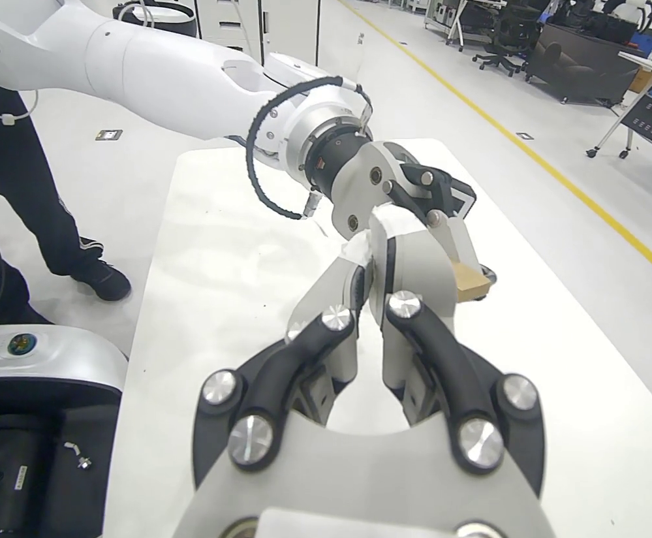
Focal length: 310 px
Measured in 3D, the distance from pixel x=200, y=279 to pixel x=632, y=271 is 1.995m.
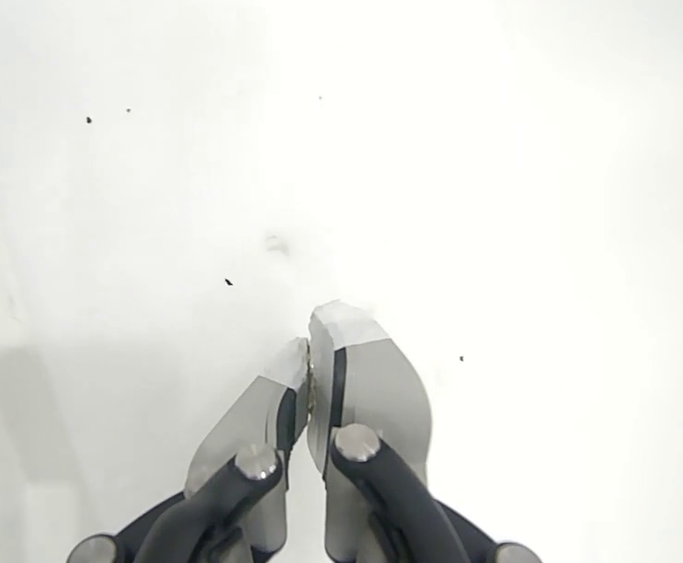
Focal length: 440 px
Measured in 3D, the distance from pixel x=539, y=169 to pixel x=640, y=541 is 0.190m.
